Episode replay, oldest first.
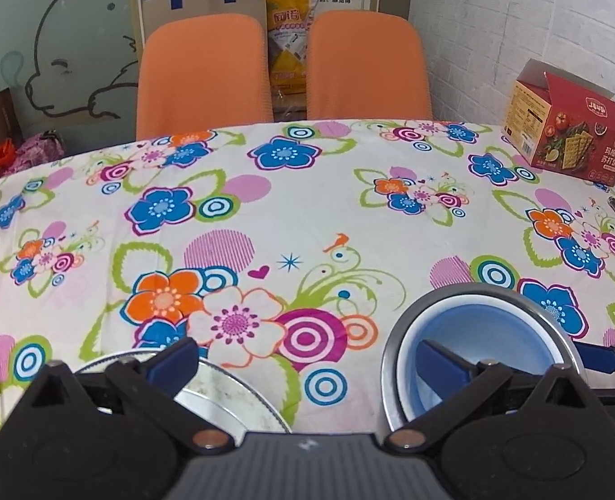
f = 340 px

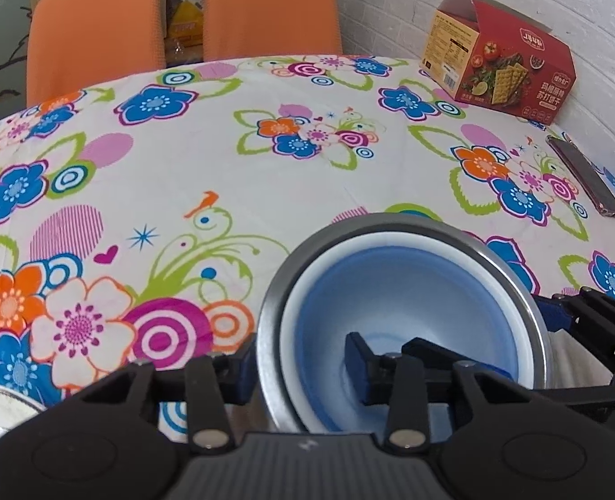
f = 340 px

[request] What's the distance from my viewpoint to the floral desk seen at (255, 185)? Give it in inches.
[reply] Around 9.6 inches
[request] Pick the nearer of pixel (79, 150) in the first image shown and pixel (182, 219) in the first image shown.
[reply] Pixel (182, 219) in the first image shown
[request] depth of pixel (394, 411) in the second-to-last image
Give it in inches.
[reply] Around 6.1 inches
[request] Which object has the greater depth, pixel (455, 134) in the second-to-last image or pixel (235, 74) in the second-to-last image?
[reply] Pixel (235, 74) in the second-to-last image
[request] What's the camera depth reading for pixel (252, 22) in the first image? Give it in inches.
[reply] Around 28.2 inches
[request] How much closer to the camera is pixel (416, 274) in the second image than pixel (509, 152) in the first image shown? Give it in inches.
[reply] 12.4 inches
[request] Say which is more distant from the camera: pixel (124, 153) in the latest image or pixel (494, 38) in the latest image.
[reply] Pixel (494, 38) in the latest image
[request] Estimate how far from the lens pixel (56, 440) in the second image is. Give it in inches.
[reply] Around 1.9 inches
